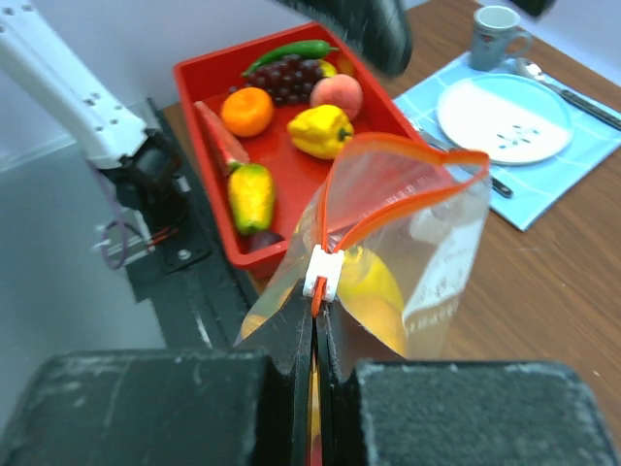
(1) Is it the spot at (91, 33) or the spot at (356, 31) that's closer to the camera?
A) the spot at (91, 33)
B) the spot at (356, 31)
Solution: B
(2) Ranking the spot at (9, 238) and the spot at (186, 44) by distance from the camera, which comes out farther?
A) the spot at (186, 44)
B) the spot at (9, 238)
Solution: A
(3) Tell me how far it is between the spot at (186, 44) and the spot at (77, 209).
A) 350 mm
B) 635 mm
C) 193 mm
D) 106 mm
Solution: A
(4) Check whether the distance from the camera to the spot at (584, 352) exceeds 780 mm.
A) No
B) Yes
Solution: A
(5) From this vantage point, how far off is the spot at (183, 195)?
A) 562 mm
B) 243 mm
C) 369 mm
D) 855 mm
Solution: A
